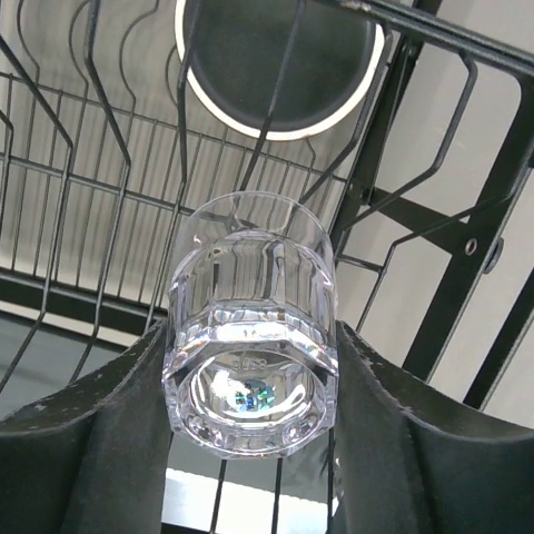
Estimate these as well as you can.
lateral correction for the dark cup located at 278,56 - 0.4 in right
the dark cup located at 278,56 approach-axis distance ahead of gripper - 5.5 in
